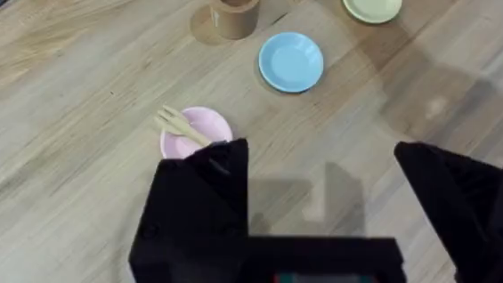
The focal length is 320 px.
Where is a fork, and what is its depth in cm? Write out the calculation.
Position in the image: (178, 123)
Edges: (156, 113), (211, 140)
Span in pixels = sqrt((211 - 156)**2 + (140 - 113)**2) = 61 px
True span ~ 6.9 cm
Distance from the camera = focal length * true span / span in pixels = 320 * 6.9 / 61 = 36.2 cm
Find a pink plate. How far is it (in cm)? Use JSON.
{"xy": [214, 125], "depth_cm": 36.8}
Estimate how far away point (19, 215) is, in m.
0.336
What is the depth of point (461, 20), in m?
0.438
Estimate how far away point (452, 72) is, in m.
0.416
